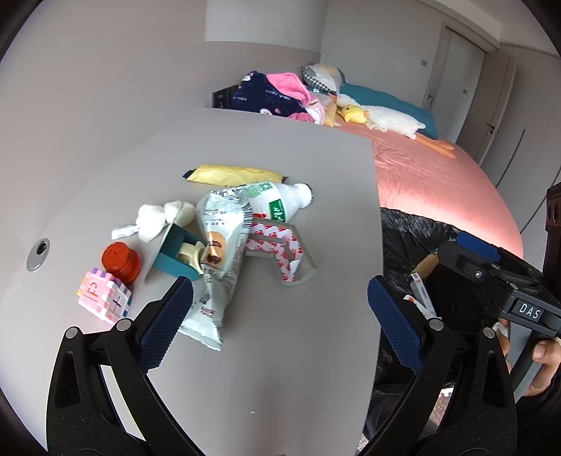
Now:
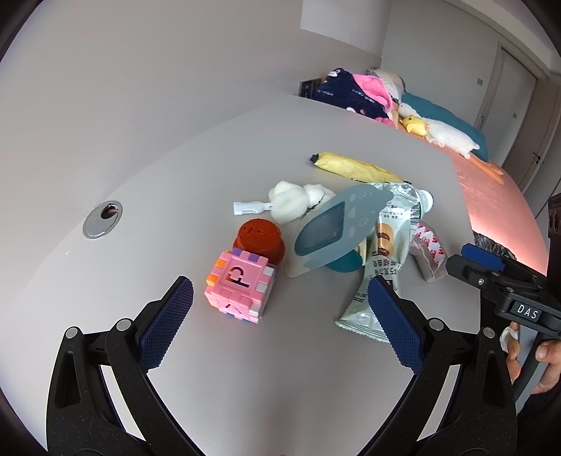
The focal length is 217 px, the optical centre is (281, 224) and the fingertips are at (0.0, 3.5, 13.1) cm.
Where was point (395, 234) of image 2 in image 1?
[227, 240]
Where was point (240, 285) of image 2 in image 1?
[94, 295]
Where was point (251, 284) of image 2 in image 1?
[99, 294]
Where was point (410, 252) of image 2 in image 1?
[255, 255]
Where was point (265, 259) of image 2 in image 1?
[109, 275]
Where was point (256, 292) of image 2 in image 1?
[101, 300]
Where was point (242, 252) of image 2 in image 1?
[98, 270]
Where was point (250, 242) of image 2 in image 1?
[108, 262]
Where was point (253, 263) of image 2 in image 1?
[102, 279]
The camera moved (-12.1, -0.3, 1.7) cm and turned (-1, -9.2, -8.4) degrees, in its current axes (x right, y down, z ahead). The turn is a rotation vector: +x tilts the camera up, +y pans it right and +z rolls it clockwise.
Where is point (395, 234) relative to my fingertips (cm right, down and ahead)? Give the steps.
Match in image 1: (227, 240)
Lens distortion: too large to triangulate
Depth by eye ≈ 17.6 cm
Right of the camera ≈ 10.3 cm
Down from the camera ≈ 0.9 cm
From the fingertips = (right, down, depth) - fingertips = (10.3, 0.9, 17.6) - (0.0, 3.5, 13.1) = (10.3, -2.6, 4.5) cm
Between the fingers? no
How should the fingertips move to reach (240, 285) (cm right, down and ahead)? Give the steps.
Match in image 1: (94, 295)
Lens distortion: too large to triangulate
Depth by eye ≈ 13.7 cm
Right of the camera ≈ -2.7 cm
Down from the camera ≈ 4.0 cm
From the fingertips = (right, down, depth) - fingertips = (-2.7, 4.0, 13.7) - (0.0, 3.5, 13.1) = (-2.7, 0.5, 0.6) cm
Between the fingers? maybe
